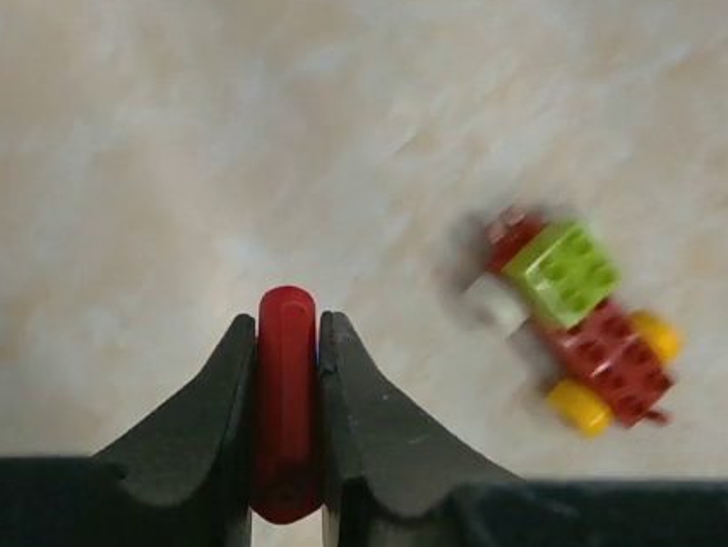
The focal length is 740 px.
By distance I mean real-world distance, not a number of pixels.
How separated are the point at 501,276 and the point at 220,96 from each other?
14.3 cm

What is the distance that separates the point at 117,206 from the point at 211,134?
0.163ft

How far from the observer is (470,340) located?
348 mm

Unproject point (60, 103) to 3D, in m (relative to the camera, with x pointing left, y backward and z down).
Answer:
(0.124, -0.288, -0.069)

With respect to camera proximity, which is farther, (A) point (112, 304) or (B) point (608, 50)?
(B) point (608, 50)

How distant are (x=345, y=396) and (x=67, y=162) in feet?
0.763

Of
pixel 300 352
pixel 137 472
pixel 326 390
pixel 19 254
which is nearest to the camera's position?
pixel 137 472

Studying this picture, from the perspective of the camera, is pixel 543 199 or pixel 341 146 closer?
pixel 341 146

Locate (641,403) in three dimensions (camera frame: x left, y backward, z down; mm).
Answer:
(-120, -340, 57)

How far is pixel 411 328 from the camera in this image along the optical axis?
33.9 cm

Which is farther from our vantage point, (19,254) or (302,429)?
(19,254)

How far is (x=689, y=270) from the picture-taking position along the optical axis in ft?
1.249

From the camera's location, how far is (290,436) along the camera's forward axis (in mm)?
119

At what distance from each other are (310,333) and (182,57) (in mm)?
204

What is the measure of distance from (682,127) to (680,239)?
55mm

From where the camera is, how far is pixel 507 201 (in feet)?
1.148

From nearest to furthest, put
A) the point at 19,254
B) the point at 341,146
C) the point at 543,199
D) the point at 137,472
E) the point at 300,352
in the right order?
the point at 137,472 < the point at 300,352 < the point at 19,254 < the point at 341,146 < the point at 543,199

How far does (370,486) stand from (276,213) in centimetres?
25.6

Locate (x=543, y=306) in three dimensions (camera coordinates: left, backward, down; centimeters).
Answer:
(-7.2, -30.9, 1.3)

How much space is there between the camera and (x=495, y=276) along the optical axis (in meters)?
0.328

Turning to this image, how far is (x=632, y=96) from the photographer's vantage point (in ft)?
1.200

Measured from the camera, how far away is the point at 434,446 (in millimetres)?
84

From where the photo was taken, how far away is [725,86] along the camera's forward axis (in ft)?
1.251
